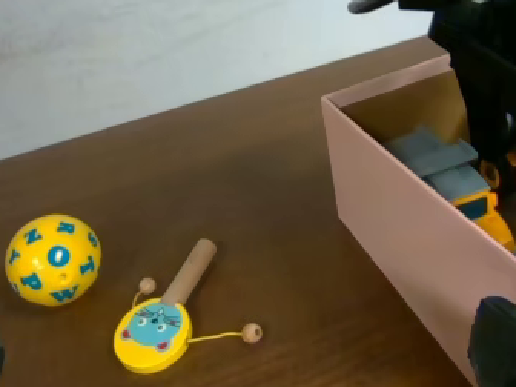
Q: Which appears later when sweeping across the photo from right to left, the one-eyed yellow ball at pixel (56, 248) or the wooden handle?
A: The one-eyed yellow ball.
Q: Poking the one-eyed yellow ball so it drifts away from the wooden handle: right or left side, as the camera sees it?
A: Right.
